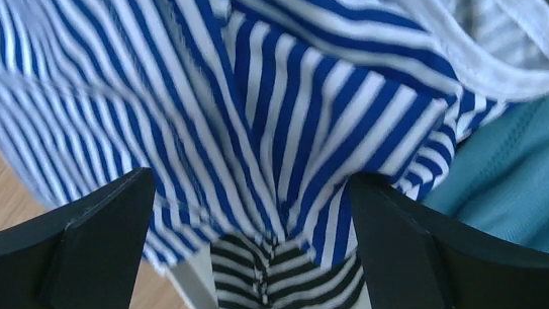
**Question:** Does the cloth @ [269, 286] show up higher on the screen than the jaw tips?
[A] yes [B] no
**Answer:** B

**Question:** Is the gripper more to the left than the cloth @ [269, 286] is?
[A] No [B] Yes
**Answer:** B

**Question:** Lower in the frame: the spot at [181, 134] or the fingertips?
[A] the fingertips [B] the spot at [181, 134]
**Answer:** A

